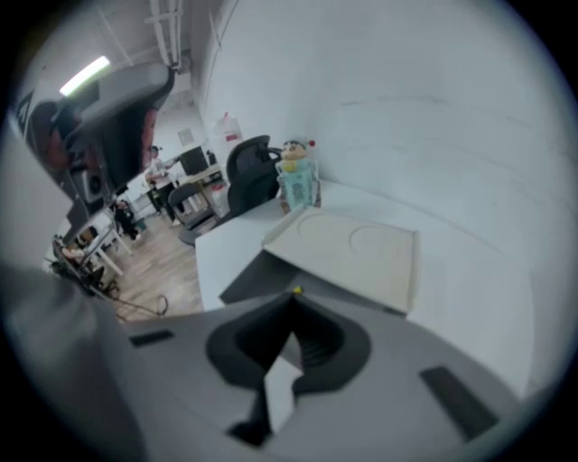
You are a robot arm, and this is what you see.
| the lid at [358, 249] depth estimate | 19.6 cm |
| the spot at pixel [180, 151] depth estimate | 393.6 cm |
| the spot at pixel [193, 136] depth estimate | 402.1 cm |
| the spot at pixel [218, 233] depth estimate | 44.2 cm |
